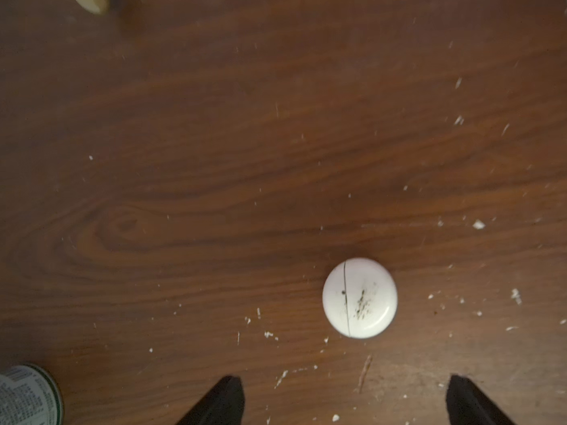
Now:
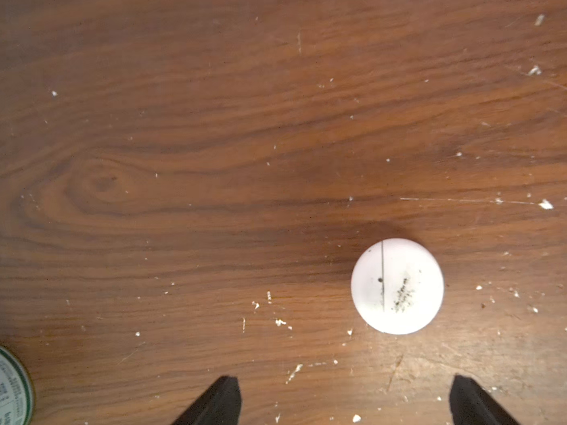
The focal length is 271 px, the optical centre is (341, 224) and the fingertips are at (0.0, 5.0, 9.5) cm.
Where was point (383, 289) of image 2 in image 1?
[346, 300]
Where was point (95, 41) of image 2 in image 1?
[123, 117]
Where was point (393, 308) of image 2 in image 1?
[355, 316]
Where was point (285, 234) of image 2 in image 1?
[270, 259]
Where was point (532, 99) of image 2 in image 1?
[459, 143]
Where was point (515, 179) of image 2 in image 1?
[451, 205]
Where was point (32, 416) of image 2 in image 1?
out of view
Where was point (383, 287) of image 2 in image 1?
[346, 299]
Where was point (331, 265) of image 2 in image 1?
[307, 283]
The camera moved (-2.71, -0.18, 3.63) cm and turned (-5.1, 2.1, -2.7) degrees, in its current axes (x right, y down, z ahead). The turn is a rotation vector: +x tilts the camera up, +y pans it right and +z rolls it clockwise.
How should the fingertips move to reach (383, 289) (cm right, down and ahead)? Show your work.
Same point in image 1: (346, 300)
Lens distortion: small
Without the rotation = (346, 300) rotated by (5.1, -2.1, 2.7) degrees = (333, 274)
Shift in x = 333 − 383 = -50 px
Pixels from centre = 333 − 341 = -8 px
Depth = (focal length × move right − pixels from centre × move ahead) ÷ shift = (271 × (-2.71) − (-8) × 3.63) ÷ (-50) = (-734.41 − (-29.04)) ÷ (-50) = -705.37 ÷ (-50) = 14.1 cm
Right of the camera ≈ 2.2 cm
Down from the camera ≈ 3.1 cm
Offset = (right, down, depth) − fingertips = (2.2, 3.1, 14.1) − (0.0, 5.0, 9.5) = (2.2, -1.9, 4.6) cm
Would closing now pinch that exact spot? no
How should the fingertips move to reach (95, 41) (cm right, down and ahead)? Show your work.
Same point in image 1: (123, 117)
Lens distortion: small, but non-square pixels can throw off triangulation
Depth by eye ≈ 17.5 cm
Right of the camera ≈ -15.9 cm
Down from the camera ≈ -11.1 cm
Offset = (right, down, depth) − fingertips = (-15.9, -11.1, 17.5) − (0.0, 5.0, 9.5) = (-15.9, -16.1, 8.0) cm
Would closing now pinch that exact spot? no
